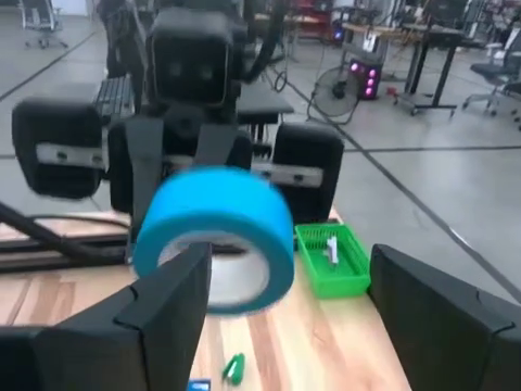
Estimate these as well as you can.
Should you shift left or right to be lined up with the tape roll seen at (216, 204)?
left

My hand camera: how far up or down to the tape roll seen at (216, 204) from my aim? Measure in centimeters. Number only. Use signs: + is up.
1.3

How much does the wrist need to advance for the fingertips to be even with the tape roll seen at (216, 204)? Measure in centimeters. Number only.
1.2

